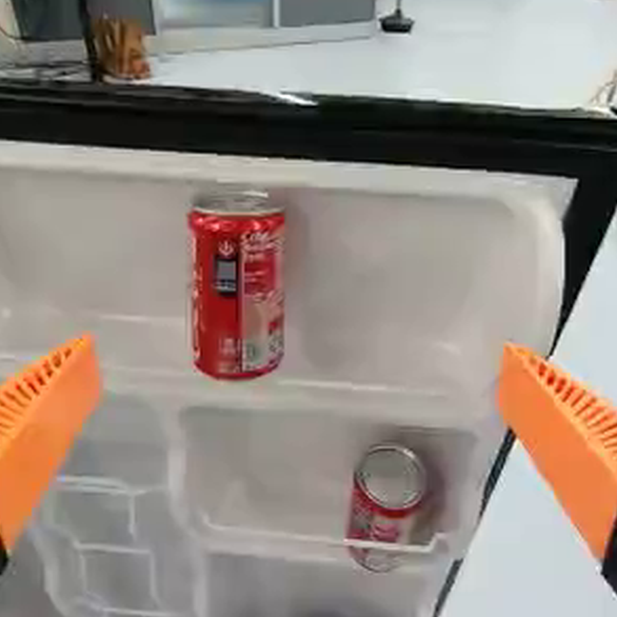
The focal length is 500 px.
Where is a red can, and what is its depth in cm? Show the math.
Location: (234, 226)
Edges: (192, 285), (281, 285)
Span in pixels = 281 − 192 = 89 px
Actual span ≈ 4.9 cm
Depth = focal length × actual span ÷ span in pixels = 500 × 4.9 ÷ 89 = 27.5 cm
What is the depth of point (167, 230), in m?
0.322
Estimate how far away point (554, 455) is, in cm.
14.4
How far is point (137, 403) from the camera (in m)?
0.339
